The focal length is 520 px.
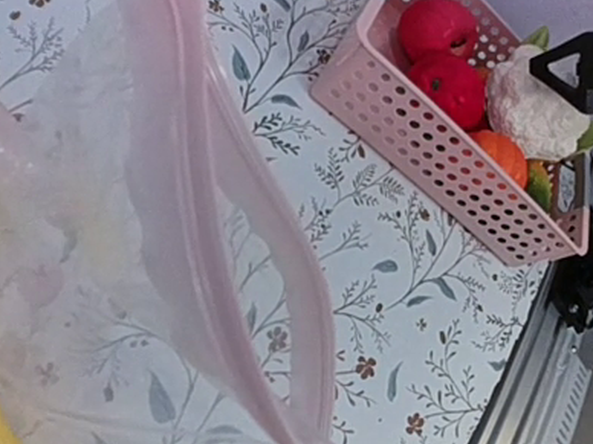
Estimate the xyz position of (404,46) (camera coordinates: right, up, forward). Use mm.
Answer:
(100, 169, 472)

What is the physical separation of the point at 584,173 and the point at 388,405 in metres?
0.323

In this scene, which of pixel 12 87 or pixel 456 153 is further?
pixel 456 153

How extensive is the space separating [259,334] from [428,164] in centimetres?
19.9

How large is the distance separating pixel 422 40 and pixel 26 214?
14.31 inches

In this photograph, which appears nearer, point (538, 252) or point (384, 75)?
point (384, 75)

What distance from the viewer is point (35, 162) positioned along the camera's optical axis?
27.7cm

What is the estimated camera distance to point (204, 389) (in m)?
0.291

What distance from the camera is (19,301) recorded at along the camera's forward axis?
0.825ft

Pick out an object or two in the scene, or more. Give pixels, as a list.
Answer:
- pink zipper [223,244]

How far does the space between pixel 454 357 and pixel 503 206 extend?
0.442 ft

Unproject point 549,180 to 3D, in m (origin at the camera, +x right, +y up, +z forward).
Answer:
(0.256, 0.043, 0.485)

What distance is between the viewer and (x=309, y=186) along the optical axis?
0.387 meters

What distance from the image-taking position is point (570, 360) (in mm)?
501

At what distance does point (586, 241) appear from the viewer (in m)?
0.431

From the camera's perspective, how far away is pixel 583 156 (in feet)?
1.637

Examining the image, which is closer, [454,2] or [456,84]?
[456,84]

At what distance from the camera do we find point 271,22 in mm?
423
